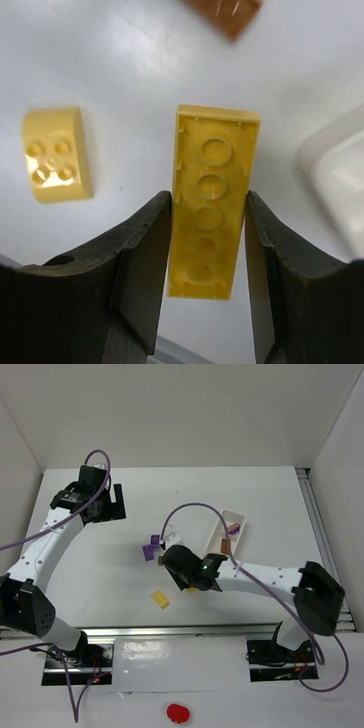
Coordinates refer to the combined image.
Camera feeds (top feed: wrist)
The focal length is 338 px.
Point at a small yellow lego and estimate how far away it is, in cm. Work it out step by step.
Position in the image: (56, 155)
Edges: (48, 108), (62, 200)
Size in the image = √((62 − 48)² + (200 − 108)²) = 93 px
Real size ≈ 5.9 cm
Distance = focal length × real size ÷ size in the image = 338 × 5.9 ÷ 93 = 21.4 cm
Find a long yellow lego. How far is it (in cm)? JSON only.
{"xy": [209, 201], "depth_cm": 14.1}
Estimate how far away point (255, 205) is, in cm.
12.1
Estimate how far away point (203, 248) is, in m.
0.148
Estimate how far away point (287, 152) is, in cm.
24.1
